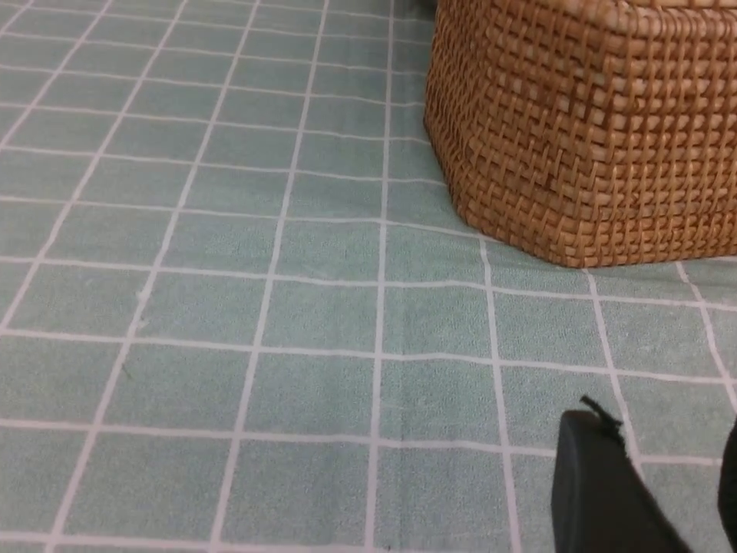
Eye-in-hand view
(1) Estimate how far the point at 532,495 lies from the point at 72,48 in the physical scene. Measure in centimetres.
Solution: It comes to 38.1 centimetres.
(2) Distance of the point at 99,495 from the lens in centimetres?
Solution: 22.5 centimetres or so.
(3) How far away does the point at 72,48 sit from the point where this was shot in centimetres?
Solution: Depth: 44.0 centimetres.
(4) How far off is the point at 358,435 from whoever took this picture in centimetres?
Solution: The depth is 24.7 centimetres.
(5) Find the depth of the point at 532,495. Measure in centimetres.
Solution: The camera is 23.4 centimetres from the point at 532,495.
